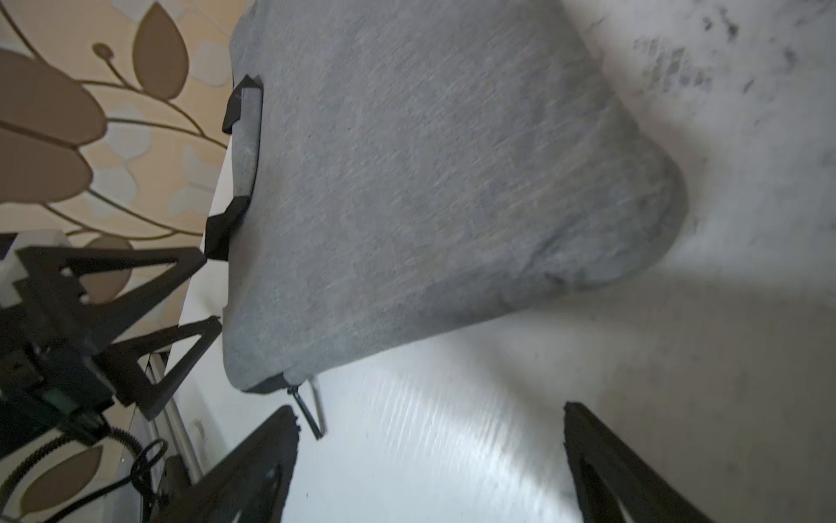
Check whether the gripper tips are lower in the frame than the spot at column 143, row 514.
No.
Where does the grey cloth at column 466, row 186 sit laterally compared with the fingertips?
The off-center distance of the grey cloth at column 466, row 186 from the gripper centerline is 1.6 centimeters to the right.
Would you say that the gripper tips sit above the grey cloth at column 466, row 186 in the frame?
No.
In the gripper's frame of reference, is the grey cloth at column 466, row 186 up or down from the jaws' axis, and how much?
In the end effector frame, the vertical misalignment between the approach axis and the grey cloth at column 466, row 186 is 6.2 centimeters up.
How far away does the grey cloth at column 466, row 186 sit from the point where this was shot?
From where the picture was taken, the grey cloth at column 466, row 186 is about 10.7 centimeters away.
